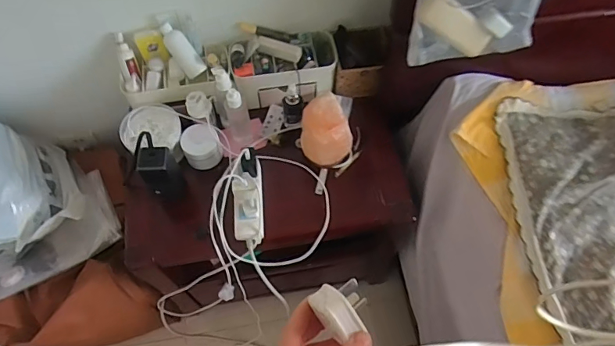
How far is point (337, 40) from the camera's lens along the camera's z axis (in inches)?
37.93

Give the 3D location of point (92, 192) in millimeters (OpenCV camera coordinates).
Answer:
(-547, 50, 1096)

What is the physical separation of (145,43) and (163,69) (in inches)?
2.39

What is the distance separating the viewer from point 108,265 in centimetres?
98.6

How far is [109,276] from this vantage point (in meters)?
0.99

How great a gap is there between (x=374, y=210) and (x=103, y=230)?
2.116ft

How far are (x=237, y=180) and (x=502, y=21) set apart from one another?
564 millimetres

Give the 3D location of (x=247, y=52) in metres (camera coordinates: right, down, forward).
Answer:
(-0.130, -0.259, 0.934)

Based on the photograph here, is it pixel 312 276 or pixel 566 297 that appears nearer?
pixel 566 297

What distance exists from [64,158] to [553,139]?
45.78 inches

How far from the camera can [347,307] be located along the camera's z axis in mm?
360

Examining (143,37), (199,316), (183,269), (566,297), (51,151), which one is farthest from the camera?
(199,316)

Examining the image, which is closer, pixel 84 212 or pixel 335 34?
pixel 335 34

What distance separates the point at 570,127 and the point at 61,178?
1176mm

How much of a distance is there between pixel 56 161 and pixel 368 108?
80.2cm

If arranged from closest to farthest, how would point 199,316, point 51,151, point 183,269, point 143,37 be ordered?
point 143,37
point 183,269
point 51,151
point 199,316

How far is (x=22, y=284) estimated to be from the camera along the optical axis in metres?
1.01

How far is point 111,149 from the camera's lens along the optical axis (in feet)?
3.80

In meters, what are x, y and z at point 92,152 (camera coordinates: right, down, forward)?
(-0.582, -0.055, 1.167)

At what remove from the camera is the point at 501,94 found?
0.90 m

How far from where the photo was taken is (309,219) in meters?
0.91

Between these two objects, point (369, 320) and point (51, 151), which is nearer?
point (51, 151)

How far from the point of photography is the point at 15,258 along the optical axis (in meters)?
1.00
